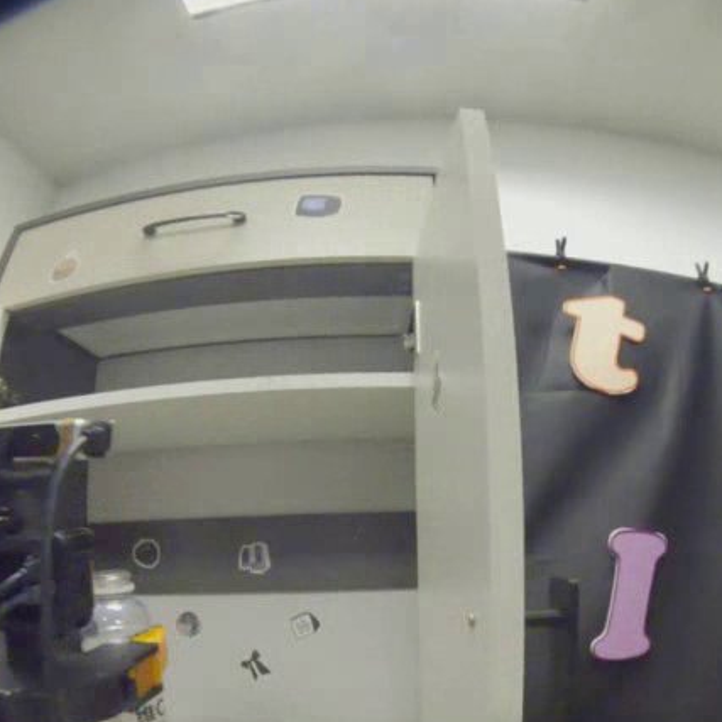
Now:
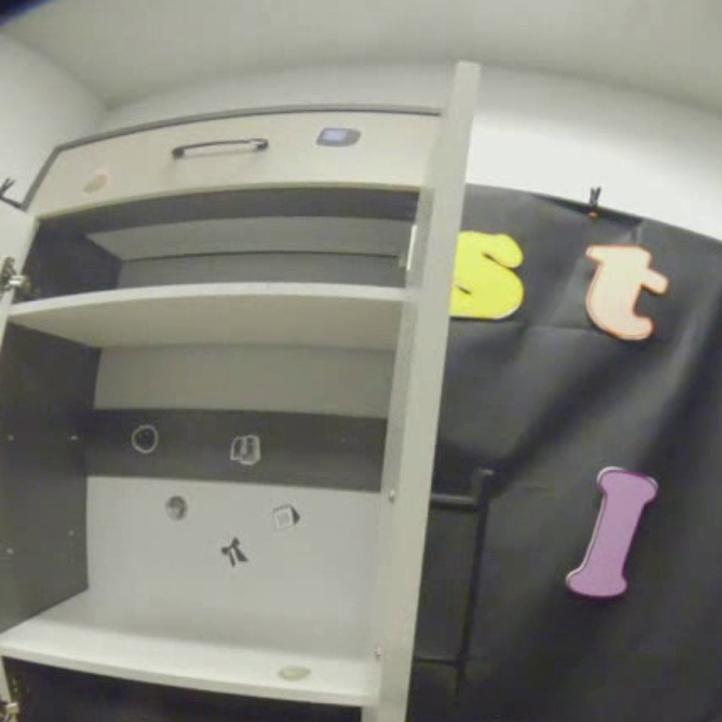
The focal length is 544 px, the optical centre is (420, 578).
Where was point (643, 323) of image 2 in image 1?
[628, 375]
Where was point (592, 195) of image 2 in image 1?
[558, 246]
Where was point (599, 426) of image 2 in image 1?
[600, 488]
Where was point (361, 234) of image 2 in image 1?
[353, 314]
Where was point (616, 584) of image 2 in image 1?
[640, 643]
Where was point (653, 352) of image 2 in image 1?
[642, 403]
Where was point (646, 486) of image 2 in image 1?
[656, 541]
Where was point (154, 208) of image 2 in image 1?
[130, 296]
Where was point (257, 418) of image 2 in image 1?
[262, 523]
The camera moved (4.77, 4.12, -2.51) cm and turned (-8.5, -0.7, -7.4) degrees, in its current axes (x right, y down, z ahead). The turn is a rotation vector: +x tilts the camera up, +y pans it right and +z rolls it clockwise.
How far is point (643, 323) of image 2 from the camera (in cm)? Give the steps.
Same point in image 1: (628, 375)
Lens distortion: too large to triangulate
Depth by eye ≈ 98.7 cm
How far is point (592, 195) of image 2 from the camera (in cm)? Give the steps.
Same point in image 1: (558, 246)
Lens distortion: too large to triangulate
Depth by eye ≈ 91.0 cm
